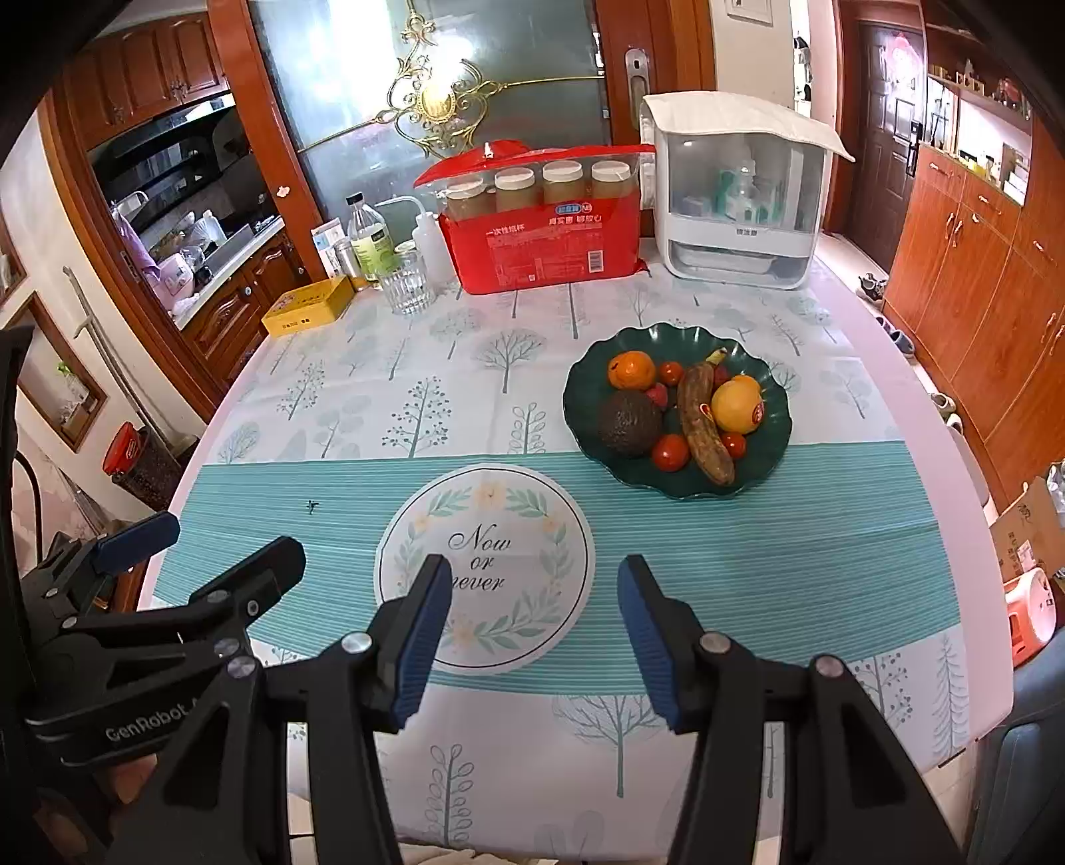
If an opening were sized for the avocado but the dark green scalloped plate at pixel x=663, y=341 needed to pass through, would it be too wide or too narrow? Answer: Too narrow
For a product photo, which of the dark green scalloped plate at pixel x=663, y=341 or the avocado would need the bigger light tent? Answer: The dark green scalloped plate
